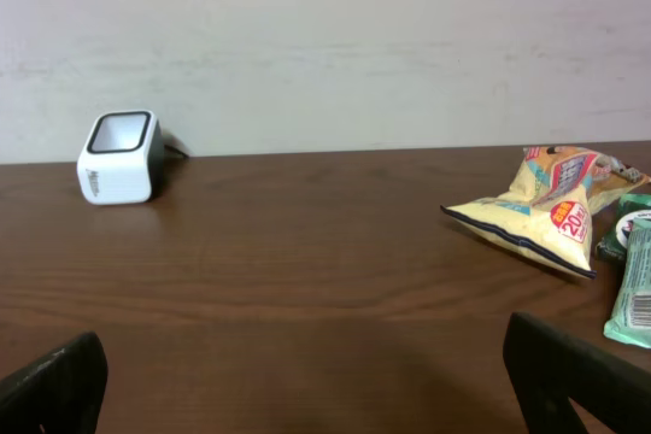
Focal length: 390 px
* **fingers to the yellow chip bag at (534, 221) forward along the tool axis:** 236 mm
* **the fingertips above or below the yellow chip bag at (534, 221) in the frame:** below
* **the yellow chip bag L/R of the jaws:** right
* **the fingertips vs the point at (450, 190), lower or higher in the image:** lower
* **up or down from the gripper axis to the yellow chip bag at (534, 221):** down
